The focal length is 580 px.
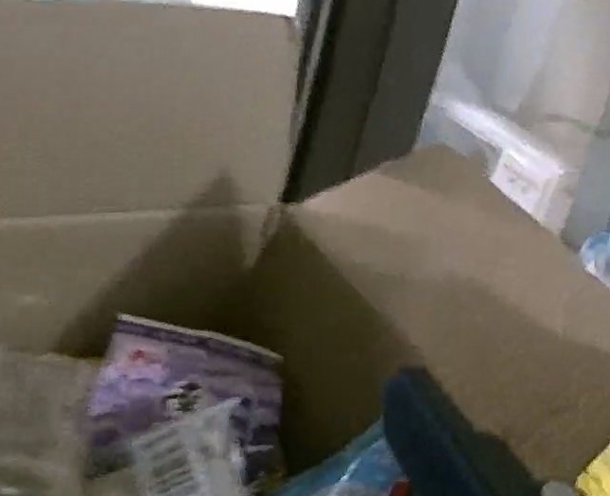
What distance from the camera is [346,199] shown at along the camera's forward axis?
13.47 inches

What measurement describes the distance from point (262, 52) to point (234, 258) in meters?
0.124

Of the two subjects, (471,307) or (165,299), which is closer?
(471,307)

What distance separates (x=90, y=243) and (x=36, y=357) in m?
0.067

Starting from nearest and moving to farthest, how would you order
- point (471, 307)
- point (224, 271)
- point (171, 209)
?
point (471, 307) → point (171, 209) → point (224, 271)

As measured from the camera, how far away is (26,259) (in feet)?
0.901

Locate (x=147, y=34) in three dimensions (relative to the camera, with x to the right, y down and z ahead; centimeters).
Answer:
(-7.4, -10.5, 26.4)

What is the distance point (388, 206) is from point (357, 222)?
0.022m

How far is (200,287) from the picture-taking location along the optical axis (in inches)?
13.73

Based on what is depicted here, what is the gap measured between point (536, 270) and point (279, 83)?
0.173 metres

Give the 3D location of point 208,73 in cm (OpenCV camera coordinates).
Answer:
(-4.8, -9.1, 29.0)

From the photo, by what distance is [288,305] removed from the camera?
34.3 centimetres

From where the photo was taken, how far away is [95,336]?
32.4cm

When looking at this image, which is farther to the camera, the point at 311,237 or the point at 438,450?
the point at 311,237

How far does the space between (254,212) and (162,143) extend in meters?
0.075

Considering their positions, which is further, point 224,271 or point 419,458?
point 224,271

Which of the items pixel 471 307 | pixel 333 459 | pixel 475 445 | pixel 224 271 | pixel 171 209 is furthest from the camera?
pixel 224 271

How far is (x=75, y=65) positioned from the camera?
0.249 m

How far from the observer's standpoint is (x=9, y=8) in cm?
22.2

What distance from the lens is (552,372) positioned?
9.71 inches

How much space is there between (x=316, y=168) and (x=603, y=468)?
27.8 cm

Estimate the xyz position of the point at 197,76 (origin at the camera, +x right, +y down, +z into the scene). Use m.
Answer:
(-0.054, -0.089, 0.287)

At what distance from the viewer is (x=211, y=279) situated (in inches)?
13.79
